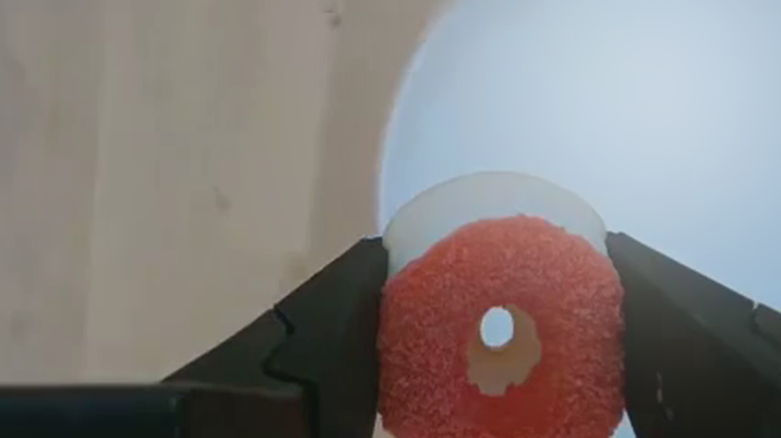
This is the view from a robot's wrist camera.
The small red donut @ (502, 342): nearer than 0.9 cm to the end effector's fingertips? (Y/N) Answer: N.
